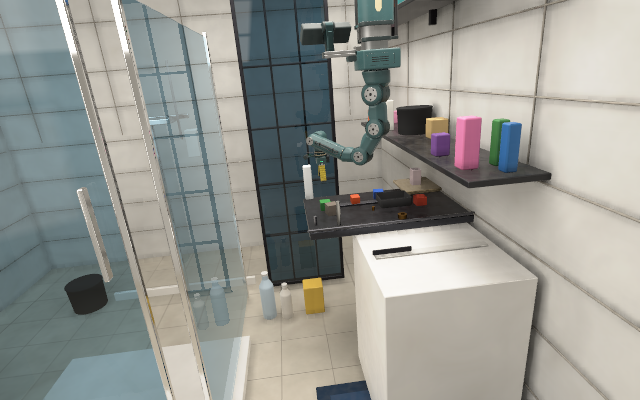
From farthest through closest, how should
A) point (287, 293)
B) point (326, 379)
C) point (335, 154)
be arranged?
point (287, 293)
point (326, 379)
point (335, 154)

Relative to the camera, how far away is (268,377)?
2.110 m

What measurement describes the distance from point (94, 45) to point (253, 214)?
6.553ft

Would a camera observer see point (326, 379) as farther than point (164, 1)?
No

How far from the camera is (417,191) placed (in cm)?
224.4

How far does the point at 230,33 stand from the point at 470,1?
6.943ft

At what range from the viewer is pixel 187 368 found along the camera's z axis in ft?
7.034

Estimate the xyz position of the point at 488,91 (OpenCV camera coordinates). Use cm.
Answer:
(76.0, -49.0, 163.5)

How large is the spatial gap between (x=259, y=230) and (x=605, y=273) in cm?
302.8

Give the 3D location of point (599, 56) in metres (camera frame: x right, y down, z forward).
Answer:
(0.811, -0.417, 1.052)

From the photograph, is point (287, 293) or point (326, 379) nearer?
point (326, 379)

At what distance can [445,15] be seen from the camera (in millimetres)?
1967

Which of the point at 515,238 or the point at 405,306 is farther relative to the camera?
the point at 515,238

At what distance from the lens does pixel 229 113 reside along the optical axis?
334.0 cm

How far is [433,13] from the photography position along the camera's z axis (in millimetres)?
2065

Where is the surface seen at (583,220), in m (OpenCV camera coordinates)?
(0.854, 0.066, 1.174)

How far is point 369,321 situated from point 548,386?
74.3 centimetres

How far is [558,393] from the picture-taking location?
4.532 ft

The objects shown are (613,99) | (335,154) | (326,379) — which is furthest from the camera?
(326,379)

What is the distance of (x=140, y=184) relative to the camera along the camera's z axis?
11.361 feet

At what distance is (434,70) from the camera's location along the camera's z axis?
2.181m

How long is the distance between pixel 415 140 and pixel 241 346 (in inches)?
64.95

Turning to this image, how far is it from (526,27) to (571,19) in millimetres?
221
